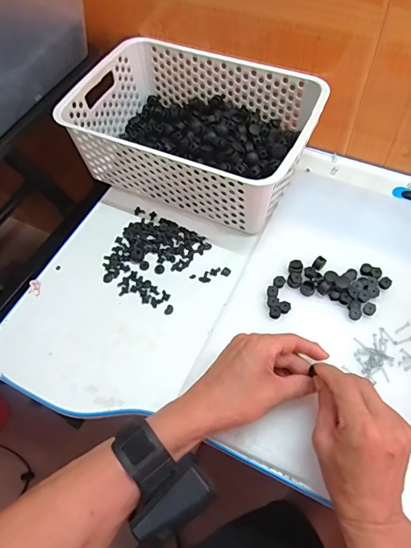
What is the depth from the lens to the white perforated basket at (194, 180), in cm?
58.8
